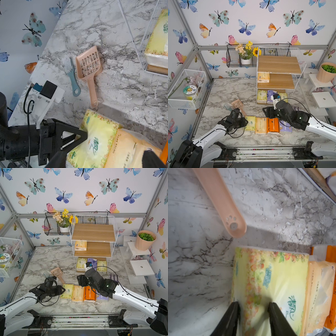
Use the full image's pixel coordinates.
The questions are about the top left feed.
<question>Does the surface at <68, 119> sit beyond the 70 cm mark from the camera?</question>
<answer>Nope.</answer>
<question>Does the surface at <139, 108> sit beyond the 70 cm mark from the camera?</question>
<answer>Nope.</answer>
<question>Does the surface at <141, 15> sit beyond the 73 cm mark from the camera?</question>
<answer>Nope.</answer>
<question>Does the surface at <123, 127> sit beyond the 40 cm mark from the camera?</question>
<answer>Nope.</answer>
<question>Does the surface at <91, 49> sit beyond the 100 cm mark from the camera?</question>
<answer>Nope.</answer>
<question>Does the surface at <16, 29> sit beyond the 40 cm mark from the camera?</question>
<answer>Yep.</answer>
